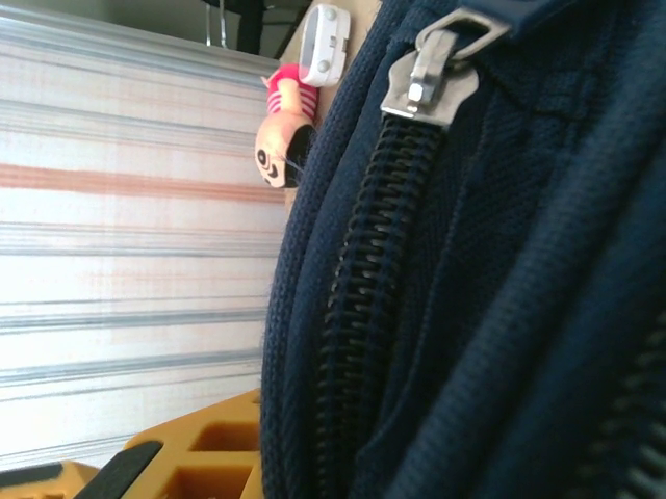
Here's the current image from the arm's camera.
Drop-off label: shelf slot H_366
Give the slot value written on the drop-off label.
H_366
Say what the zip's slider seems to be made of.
Silvery metal
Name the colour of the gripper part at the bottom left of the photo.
Yellow-orange and black
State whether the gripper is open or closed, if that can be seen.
It can't be told for sure, because only part of the gripper is in view.
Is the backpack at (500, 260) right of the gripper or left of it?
right
